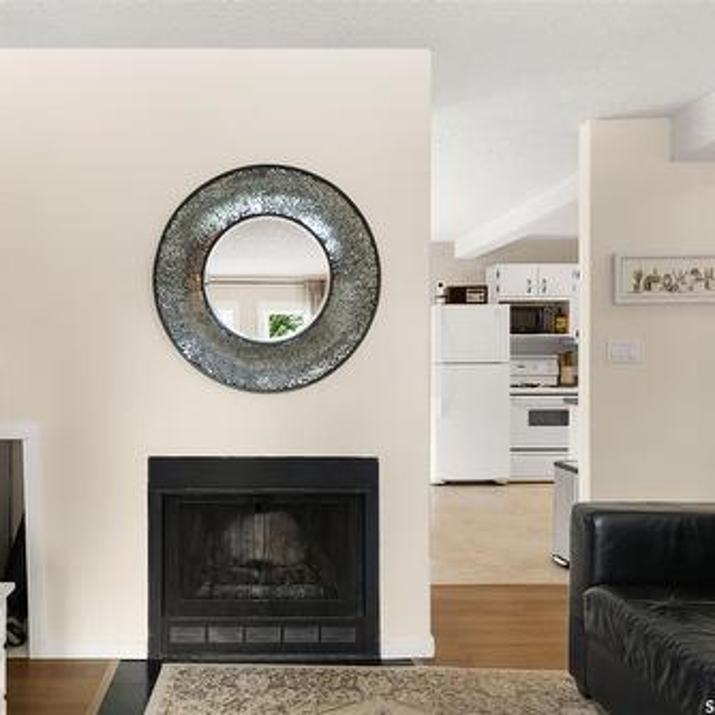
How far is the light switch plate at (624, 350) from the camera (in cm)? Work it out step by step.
Endpoints: (606, 351), (641, 351)
Physical size ≈ 18.1 cm
Apparent size = 641 - 606 = 35 px
Focal length ≈ 650 px
Depth = focal length × physical size / apparent size = 650 × 18.1 / 35 = 336.1 cm
